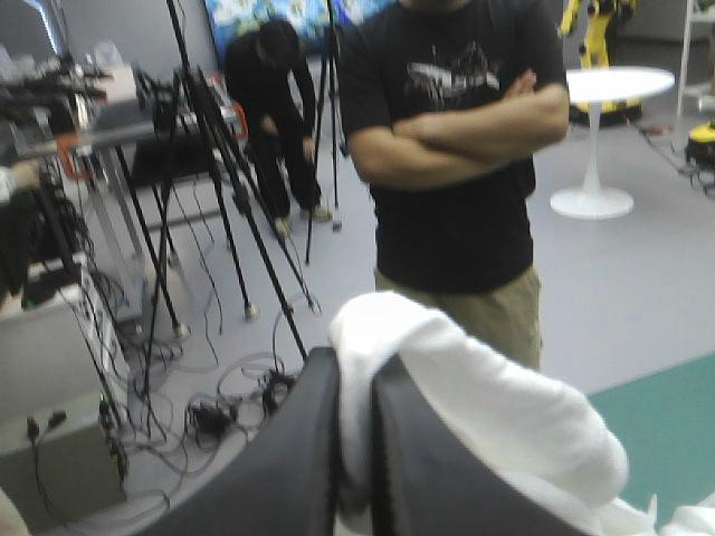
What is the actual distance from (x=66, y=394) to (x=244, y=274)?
1.34m

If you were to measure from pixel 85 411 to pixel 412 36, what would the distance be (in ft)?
5.31

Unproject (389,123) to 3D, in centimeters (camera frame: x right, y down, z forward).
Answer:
(6.3, -20.3, 95.2)

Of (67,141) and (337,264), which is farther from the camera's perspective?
(337,264)

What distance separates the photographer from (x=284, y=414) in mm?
88

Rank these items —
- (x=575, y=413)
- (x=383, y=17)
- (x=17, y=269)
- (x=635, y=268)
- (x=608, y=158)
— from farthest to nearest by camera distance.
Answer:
(x=608, y=158), (x=635, y=268), (x=17, y=269), (x=383, y=17), (x=575, y=413)

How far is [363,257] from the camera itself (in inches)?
121.64

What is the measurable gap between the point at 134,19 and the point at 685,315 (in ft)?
12.93

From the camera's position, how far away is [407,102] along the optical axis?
967mm

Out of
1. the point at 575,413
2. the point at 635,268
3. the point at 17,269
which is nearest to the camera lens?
the point at 575,413

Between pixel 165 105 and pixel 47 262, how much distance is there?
2.557 ft

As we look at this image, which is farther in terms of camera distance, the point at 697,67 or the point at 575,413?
the point at 697,67

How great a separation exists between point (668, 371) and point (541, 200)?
8.781 feet

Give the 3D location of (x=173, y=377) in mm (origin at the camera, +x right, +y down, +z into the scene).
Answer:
(-790, 607, 2449)

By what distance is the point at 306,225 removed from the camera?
355.2cm

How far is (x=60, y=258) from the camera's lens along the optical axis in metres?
2.13

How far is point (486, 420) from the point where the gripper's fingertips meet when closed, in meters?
0.03

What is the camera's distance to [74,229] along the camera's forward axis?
2514 mm

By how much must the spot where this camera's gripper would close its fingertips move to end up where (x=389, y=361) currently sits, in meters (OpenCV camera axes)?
(0.005, -0.008, -0.013)

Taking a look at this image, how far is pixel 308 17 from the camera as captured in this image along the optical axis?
4.27m

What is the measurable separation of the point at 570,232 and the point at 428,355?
313.4cm

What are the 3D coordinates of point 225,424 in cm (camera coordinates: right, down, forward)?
(-48.7, 70.4, 211.6)

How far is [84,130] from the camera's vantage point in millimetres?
2449

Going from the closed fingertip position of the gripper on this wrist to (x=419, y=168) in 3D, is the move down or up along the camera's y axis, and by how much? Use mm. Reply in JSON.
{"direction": "up", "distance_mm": 150}

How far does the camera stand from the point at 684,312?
2296mm

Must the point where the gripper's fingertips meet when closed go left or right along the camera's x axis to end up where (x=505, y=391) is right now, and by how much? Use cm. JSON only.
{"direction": "right", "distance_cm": 3.3}
